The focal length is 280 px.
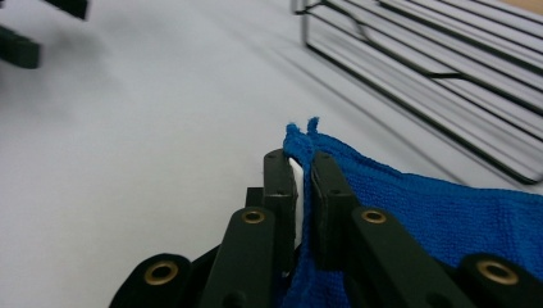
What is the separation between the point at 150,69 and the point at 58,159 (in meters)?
0.106

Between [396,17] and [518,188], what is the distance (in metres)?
0.194

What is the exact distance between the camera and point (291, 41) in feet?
0.866

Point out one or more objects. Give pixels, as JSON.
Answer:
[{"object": "blue cloth", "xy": [441, 218]}]

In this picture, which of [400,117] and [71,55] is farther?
[71,55]

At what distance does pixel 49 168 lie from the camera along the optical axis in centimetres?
19.4

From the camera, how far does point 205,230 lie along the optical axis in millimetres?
161

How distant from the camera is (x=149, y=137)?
8.06 inches

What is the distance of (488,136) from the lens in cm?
18.6

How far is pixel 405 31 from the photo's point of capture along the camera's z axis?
0.859ft

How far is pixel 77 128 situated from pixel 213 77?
0.114m

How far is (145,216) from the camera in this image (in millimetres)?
168

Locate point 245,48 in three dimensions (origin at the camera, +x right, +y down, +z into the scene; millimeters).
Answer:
(-24, -99, 262)

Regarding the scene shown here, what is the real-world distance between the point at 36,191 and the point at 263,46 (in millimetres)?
209

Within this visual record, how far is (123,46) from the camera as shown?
27.7 cm

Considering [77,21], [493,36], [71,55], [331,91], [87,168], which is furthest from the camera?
[77,21]

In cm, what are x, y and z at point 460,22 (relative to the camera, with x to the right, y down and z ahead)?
(18.1, -12.5, 26.4)

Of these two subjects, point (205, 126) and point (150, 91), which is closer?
point (205, 126)
